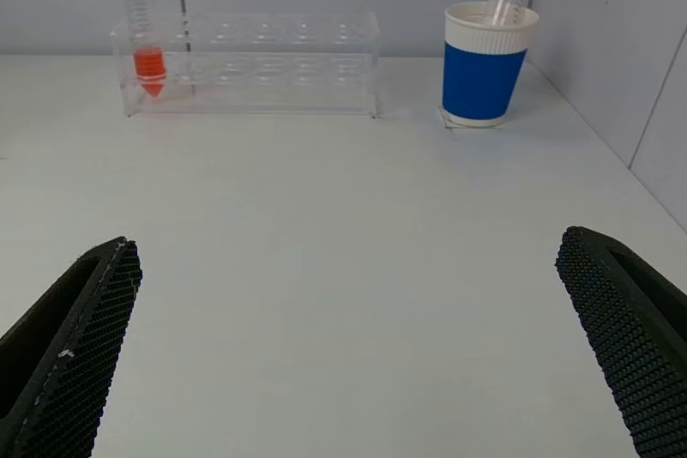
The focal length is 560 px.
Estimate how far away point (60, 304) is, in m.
0.104
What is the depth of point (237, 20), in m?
0.645
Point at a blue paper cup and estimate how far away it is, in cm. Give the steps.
Location: (486, 48)
Opposite edges: (444, 62), (521, 66)
Size in the image = √((521 − 444)² + (66 − 62)²) = 77 px
Real size ≈ 6.3 cm
Depth = focal length × real size / size in the image = 560 × 6.3 / 77 = 45.8 cm
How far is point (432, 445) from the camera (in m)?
0.249
